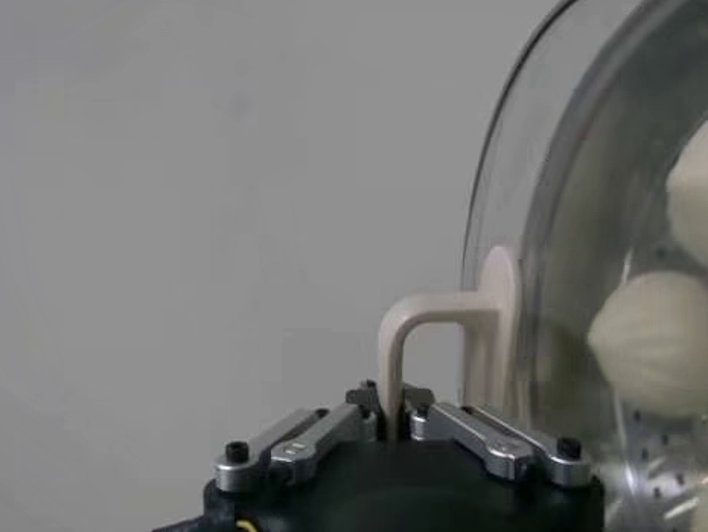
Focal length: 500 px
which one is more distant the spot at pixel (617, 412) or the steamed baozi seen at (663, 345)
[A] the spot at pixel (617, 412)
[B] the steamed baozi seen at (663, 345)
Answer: [A]
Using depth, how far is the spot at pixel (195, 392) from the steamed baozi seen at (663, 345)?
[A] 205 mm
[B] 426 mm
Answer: [B]
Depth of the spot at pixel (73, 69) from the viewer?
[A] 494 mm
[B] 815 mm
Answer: [A]
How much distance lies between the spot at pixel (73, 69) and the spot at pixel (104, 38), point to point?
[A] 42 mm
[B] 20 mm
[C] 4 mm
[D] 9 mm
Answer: [A]
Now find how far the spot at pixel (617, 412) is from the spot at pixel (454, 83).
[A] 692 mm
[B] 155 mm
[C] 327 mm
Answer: [C]
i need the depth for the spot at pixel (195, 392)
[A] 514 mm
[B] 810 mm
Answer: [A]
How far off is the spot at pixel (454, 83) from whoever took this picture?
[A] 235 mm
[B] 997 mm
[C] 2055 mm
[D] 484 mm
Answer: [D]
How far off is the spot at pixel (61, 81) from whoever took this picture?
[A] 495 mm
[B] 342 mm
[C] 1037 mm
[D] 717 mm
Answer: [A]
